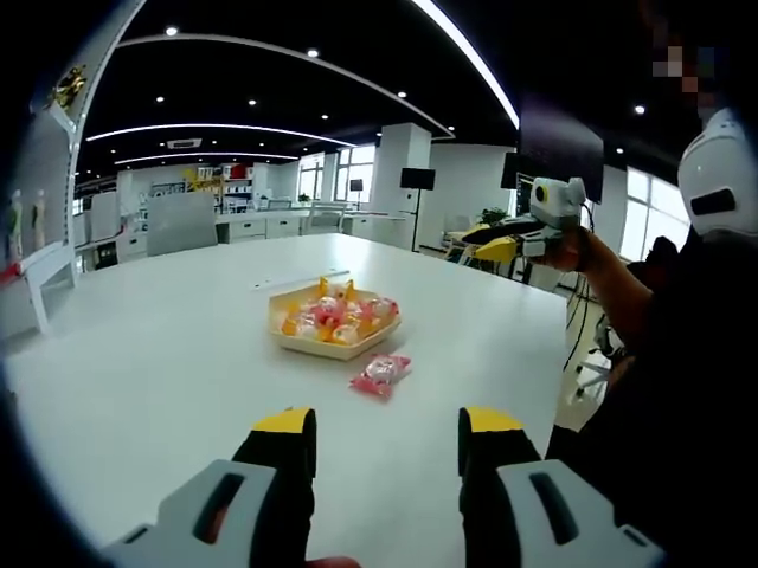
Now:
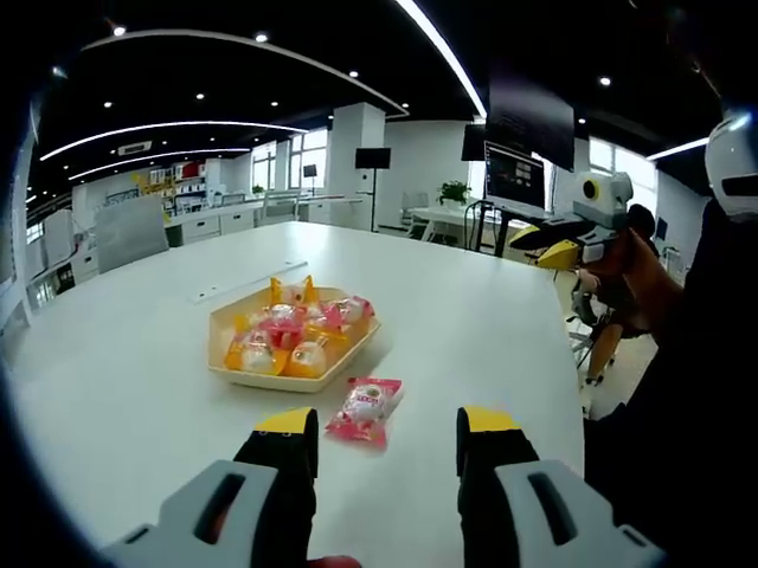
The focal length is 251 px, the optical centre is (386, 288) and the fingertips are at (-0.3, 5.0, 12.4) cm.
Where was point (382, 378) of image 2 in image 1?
[397, 356]
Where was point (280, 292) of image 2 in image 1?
[326, 289]
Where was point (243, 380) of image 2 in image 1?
[293, 344]
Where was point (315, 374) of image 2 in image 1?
[348, 346]
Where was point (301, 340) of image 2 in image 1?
[340, 323]
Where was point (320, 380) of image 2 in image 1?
[351, 347]
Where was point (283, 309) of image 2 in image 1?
[329, 300]
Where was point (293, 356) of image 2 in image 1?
[333, 333]
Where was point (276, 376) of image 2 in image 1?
[321, 342]
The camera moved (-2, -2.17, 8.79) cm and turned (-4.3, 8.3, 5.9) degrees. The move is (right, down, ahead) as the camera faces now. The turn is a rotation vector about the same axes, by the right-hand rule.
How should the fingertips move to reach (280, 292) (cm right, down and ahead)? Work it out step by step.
In image 1: (326, 289)
Lens distortion: small
Corrected for the turn = (326, 289) rotated by (4.3, -8.3, -5.9) degrees = (285, 278)
Parallax in y = 278 − 292 = -14 px
Pixels from centre = 278 − 288 = -10 px
Depth = (focal length × move down − pixels from centre × move ahead) / parallax = (251 × (-2.17) − (-10) × 8.79) / (-14) = (-544.67 − (-87.9)) / (-14) = -456.77 / (-14) = 32.6 cm
Right of the camera ≈ -14.8 cm
Down from the camera ≈ 0.5 cm
From the fingertips = (right, down, depth) − fingertips = (-14.8, 0.5, 32.6) − (-0.3, 5.0, 12.4) = (-14.5, -4.5, 20.2) cm
Between the fingers? no
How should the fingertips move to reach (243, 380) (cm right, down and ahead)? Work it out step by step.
In image 1: (293, 344)
Lens distortion: too large to triangulate
Estimated depth ≈ 19.2 cm
Right of the camera ≈ -13.2 cm
Down from the camera ≈ 8.4 cm
From the fingertips = (right, down, depth) − fingertips = (-13.2, 8.4, 19.2) − (-0.3, 5.0, 12.4) = (-12.9, 3.4, 6.8) cm
Between the fingers? no
